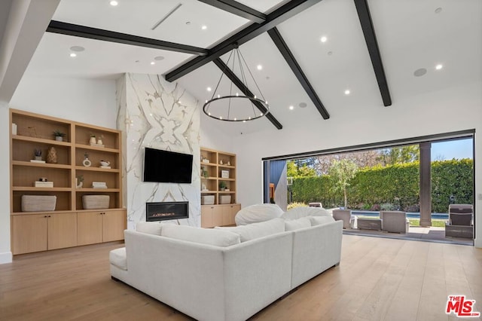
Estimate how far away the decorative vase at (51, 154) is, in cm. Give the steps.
Edges: (51, 146), (51, 163)
Real size ≈ 35.3 cm
Size in pixels = 163 − 146 = 17 px
Focal length ≈ 280 px
Distance = focal length × real size ÷ size in pixels = 280 × 35.3 ÷ 17 = 581.4 cm
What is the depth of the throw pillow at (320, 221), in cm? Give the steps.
Edges: (310, 221), (332, 217)
Real size ≈ 33.6 cm
Size in pixels = √((332 − 310)² + (221 − 217)²) = 22 px
Distance = focal length × real size ÷ size in pixels = 280 × 33.6 ÷ 22 = 427.6 cm
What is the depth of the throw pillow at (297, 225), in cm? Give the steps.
Edges: (284, 226), (310, 221)
Real size ≈ 34.1 cm
Size in pixels = √((310 − 284)² + (226 − 221)²) = 26 px
Distance = focal length × real size ÷ size in pixels = 280 × 34.1 ÷ 26 = 367.2 cm
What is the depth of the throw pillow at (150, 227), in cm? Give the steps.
Edges: (136, 225), (161, 229)
Real size ≈ 31.7 cm
Size in pixels = √((161 − 136)² + (229 − 225)²) = 25 px
Distance = focal length × real size ÷ size in pixels = 280 × 31.7 ÷ 25 = 355.0 cm
